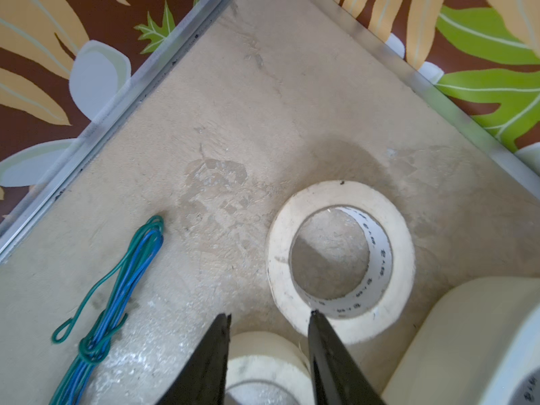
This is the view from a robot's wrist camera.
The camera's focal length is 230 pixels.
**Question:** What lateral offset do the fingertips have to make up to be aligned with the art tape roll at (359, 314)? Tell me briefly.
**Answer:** Should be 6.5 centimeters right.

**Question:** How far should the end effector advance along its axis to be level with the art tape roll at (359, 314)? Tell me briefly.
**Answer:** About 5.3 centimeters.

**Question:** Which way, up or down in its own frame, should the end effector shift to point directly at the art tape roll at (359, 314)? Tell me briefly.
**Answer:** Move the gripper down.

